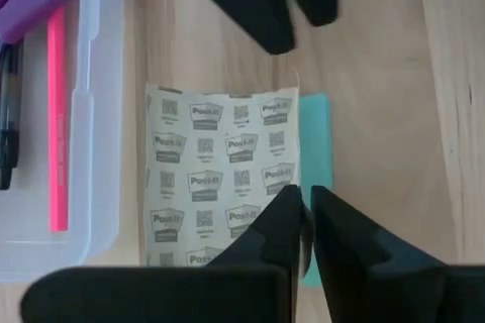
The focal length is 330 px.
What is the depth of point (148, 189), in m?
0.15
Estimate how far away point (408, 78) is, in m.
0.14
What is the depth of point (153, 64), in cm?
16.3
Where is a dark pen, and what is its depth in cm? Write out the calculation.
Pixel: (0, 111)
Edges: (1, 190), (7, 47)
Size in the image = sqrt((7 - 1)^2 + (190 - 47)^2) = 143 px
Physical size ≈ 7.2 cm
Distance = focal length * physical size / size in the image = 330 * 7.2 / 143 = 16.6 cm
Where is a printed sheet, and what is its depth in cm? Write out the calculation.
Pixel: (222, 178)
Edges: (144, 174), (300, 178)
Size in the image = sqrt((300 - 144)^2 + (178 - 174)^2) = 156 px
Physical size ≈ 7.0 cm
Distance = focal length * physical size / size in the image = 330 * 7.0 / 156 = 14.8 cm
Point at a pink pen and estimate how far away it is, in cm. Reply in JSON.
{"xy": [54, 111], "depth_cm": 16.2}
